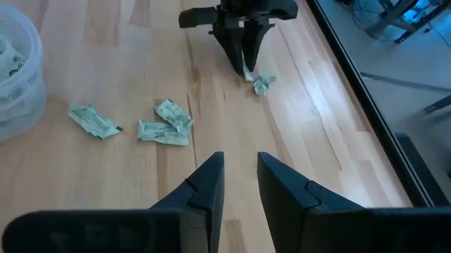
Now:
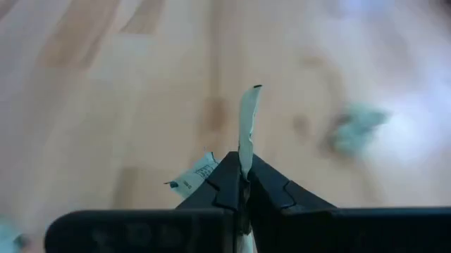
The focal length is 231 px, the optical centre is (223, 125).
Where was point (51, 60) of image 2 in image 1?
[92, 40]
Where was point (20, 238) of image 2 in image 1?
[118, 127]
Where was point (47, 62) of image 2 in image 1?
[91, 41]
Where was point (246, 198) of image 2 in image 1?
on the gripper
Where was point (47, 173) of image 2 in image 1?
[118, 101]
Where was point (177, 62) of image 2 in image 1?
[168, 45]
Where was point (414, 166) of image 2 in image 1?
[288, 101]
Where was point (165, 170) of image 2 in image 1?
[176, 100]
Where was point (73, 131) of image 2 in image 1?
[123, 81]
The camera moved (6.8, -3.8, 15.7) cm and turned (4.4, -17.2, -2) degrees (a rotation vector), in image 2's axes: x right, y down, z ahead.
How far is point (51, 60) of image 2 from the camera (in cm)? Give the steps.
In image 1: (92, 40)
Lens distortion: small
Without the rotation = (92, 40) rotated by (-4.4, 17.2, 2) degrees = (177, 65)
Disparity in x = 177 - 51 = 126 px
Pixels from centre = 177 - 223 = -46 px
Depth = (focal length * move right - pixels from centre * move ahead) / disparity = (231 * 6.8 - (-46) * 15.7) / 126 = (1570.8 - (-722.2)) / 126 = 2293 / 126 = 18.2 cm
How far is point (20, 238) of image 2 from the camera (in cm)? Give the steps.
In image 1: (118, 127)
Lens distortion: small
Without the rotation = (118, 127) rotated by (-4.4, 17.2, 2) degrees = (193, 142)
Disparity in x = 193 - 20 = 173 px
Pixels from centre = 193 - 223 = -30 px
Depth = (focal length * move right - pixels from centre * move ahead) / disparity = (231 * 6.8 - (-30) * 15.7) / 173 = (1570.8 - (-471)) / 173 = 2041.8 / 173 = 11.8 cm
